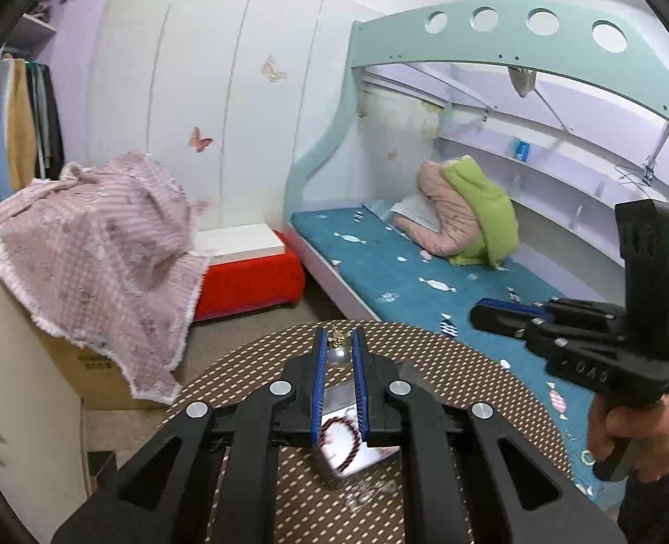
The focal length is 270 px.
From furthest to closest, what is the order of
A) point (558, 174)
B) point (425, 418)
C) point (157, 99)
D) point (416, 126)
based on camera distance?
1. point (416, 126)
2. point (558, 174)
3. point (157, 99)
4. point (425, 418)

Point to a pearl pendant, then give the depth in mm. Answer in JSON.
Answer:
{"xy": [340, 357], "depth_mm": 125}

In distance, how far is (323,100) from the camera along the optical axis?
1.278 metres

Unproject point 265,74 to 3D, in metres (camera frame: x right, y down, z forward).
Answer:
(-0.349, -0.985, 1.055)

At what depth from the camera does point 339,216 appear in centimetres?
160.5

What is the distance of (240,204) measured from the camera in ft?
4.551

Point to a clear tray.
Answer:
(356, 458)

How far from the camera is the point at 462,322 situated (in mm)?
919

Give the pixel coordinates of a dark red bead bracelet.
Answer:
[339, 438]

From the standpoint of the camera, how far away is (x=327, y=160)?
149.0 centimetres

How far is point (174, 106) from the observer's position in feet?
3.039

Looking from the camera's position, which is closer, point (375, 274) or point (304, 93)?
point (375, 274)

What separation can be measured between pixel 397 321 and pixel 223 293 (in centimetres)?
80.2

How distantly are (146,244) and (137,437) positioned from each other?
0.752m

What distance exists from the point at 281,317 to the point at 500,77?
2.112 m

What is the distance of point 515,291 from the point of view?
1169 millimetres

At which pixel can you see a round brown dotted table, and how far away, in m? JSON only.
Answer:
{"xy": [449, 363], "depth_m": 0.391}

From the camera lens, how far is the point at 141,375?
632mm

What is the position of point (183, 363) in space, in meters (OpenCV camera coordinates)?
(-0.686, 0.418, 1.038)

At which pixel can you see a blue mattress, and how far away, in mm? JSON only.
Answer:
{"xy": [405, 266], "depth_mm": 1216}

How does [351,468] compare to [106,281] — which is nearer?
[351,468]

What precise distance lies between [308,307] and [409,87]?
154.7cm
